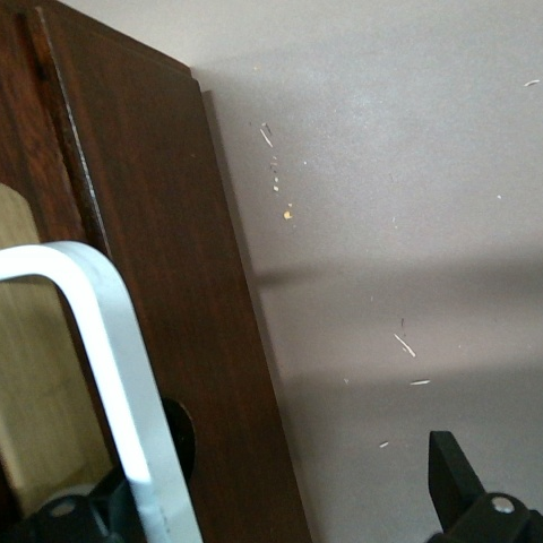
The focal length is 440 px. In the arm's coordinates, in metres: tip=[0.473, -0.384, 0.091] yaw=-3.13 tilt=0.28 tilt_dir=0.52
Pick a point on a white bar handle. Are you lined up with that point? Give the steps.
White bar handle: pixel (111, 341)
Going straight down, the gripper lands at: (351, 345)
Gap right in the image ≈ -0.032 m
Gap up in the image ≈ 0.057 m
Image right, in the arm's axes = (cos(yaw), sin(yaw)) = (cos(-3.13), sin(-3.13)) = (-1.000, -0.012)
Image up, in the arm's axes = (-sin(yaw), cos(yaw)) = (0.012, -1.000)
Move = gap right × image right + gap up × image up = -0.032 × (-1.000, -0.012) + 0.057 × (0.012, -1.000) = (0.033, -0.057) m
Target = tip + move = (0.473, -0.384) + (0.033, -0.057) = (0.506, -0.441) m
Length of the move = √(0.033² + (-0.057)²) = 0.066 m
Lined up (within 0.02 m)? 0.066 ≥ 0.02, so no
